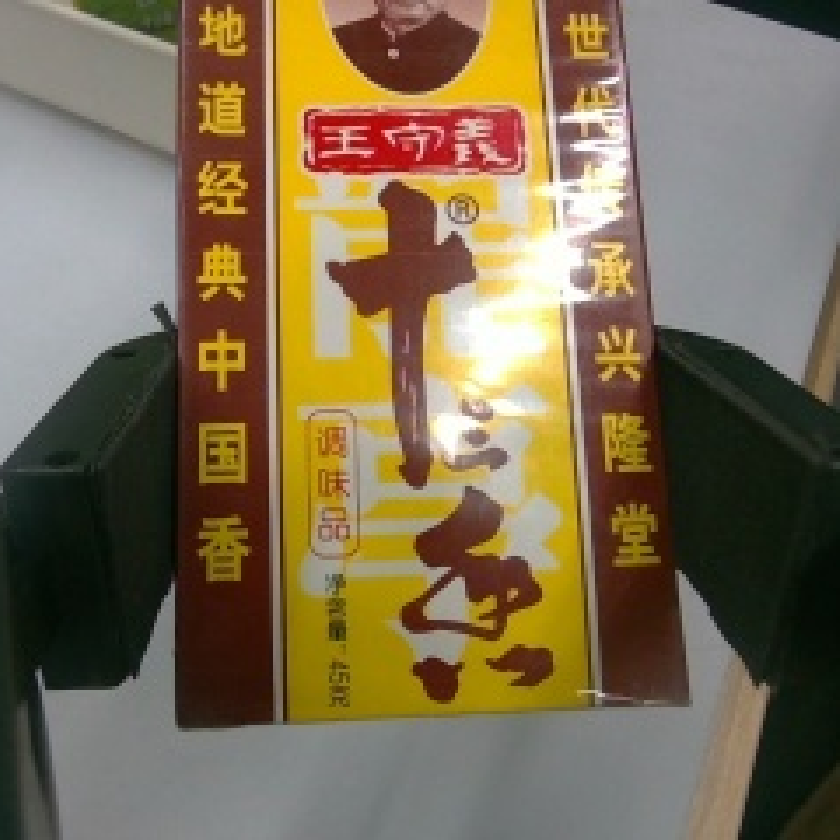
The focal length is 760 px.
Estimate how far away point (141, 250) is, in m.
0.243
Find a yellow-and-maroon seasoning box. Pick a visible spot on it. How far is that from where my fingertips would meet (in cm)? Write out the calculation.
Where the fingertips would meet: at (401, 387), depth ≈ 10.8 cm
Yellow-and-maroon seasoning box: at (425, 572), depth ≈ 7.8 cm
Ahead = object depth - fingertip depth = 7.8 - 10.8 = -3.0 cm
Right of the fingertips ≈ 0.1 cm
Down from the fingertips ≈ 2.0 cm
Straight-line distance = sqrt(ahead^2 + right^2 + down^2) = sqrt((-3.0)^2 + 0.1^2 + 2.0^2) = 3.6 cm
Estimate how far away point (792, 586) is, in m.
0.065
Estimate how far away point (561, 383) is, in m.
0.083
